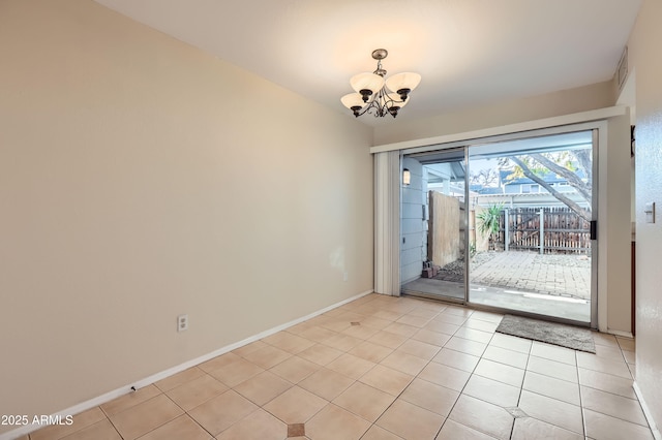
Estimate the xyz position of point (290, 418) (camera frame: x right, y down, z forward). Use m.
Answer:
(-0.25, 1.23, 1.77)

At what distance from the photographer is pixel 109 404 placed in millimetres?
1913

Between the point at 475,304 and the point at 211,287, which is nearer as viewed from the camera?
the point at 211,287

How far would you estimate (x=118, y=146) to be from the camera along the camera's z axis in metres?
2.01

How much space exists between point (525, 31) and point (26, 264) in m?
3.76

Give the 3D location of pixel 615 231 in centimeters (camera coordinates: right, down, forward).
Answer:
(300, 13, 302)

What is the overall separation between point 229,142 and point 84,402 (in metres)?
2.18

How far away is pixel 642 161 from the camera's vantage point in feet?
6.15

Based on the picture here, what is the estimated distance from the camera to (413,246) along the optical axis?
17.3 feet

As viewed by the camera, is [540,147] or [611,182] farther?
[540,147]

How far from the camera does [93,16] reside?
1905 millimetres

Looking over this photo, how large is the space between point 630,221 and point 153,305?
4547 mm

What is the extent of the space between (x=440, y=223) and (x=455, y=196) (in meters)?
0.64

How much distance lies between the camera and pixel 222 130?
8.66ft

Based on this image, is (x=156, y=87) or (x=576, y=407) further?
(x=156, y=87)

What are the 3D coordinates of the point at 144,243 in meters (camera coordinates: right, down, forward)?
(-1.39, 0.17, 2.14)

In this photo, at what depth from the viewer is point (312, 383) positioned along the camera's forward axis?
7.07 feet

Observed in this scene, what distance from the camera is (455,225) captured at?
4793 millimetres

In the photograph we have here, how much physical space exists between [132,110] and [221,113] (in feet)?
2.39

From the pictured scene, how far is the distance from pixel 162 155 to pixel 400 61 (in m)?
2.22

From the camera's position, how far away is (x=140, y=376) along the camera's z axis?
2.11 m

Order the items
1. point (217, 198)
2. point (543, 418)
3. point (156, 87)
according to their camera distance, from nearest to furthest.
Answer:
point (543, 418) → point (156, 87) → point (217, 198)

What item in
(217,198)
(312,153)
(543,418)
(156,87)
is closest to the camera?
(543,418)
